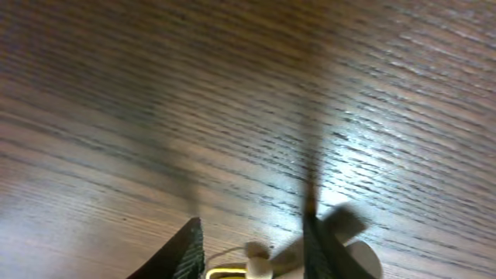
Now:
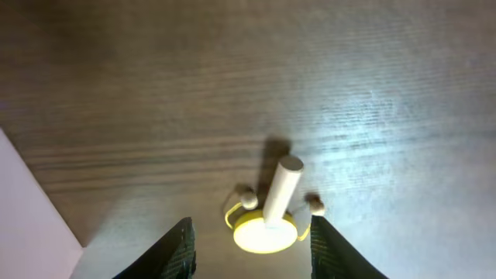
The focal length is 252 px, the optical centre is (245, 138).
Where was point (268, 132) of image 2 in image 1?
[353, 198]
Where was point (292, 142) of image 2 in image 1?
[372, 223]
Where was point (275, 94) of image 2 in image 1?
[414, 152]
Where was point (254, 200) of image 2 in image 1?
[268, 272]
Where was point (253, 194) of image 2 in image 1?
[266, 263]
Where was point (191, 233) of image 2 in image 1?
on the gripper
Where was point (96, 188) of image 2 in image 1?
[16, 159]
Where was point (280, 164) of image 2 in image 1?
hidden
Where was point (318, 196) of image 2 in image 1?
out of view
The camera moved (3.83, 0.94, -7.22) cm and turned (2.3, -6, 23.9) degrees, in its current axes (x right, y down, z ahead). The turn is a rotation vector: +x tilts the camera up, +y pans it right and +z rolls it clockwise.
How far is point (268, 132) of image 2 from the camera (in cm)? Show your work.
Same point in image 1: (353, 198)
Lens distortion: small
With the camera's turn undone = (353, 198) rotated by (-2.3, 6, -23.9) degrees = (405, 154)
Shift in x = 405 − 268 = 137 px
Pixels from centre = 405 − 245 = 160 px
Depth = (focal length × move right − pixels from centre × move ahead) ÷ shift = (252 × 3.83 − 160 × (-7.22)) ÷ 137 = (965.16 − (-1155.2)) ÷ 137 = 2120.36 ÷ 137 = 15.5 cm
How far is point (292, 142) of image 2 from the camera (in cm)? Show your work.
Same point in image 1: (372, 223)
Lens distortion: small
With the camera's turn undone = (372, 223) rotated by (-2.3, 6, -23.9) degrees = (436, 171)
Shift in x = 436 − 292 = 144 px
Pixels from centre = 436 − 245 = 191 px
Depth = (focal length × move right − pixels from centre × move ahead) ÷ shift = (252 × 3.83 − 191 × (-7.22)) ÷ 144 = (965.16 − (-1379.02)) ÷ 144 = 2344.18 ÷ 144 = 16.3 cm
